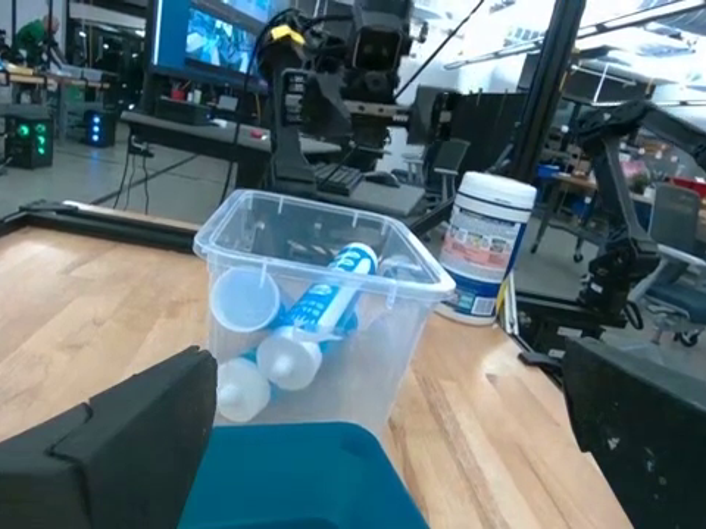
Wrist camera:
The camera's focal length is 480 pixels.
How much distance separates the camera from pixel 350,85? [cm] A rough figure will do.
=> About 48 cm.
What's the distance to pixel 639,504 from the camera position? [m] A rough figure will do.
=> I'd say 0.08 m.
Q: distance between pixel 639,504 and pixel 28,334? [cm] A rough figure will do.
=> Just about 51 cm.
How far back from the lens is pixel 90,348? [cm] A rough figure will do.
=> Roughly 45 cm from the viewpoint.
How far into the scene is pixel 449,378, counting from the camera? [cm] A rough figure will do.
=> 55 cm, roughly.
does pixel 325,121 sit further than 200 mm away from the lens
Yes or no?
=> yes
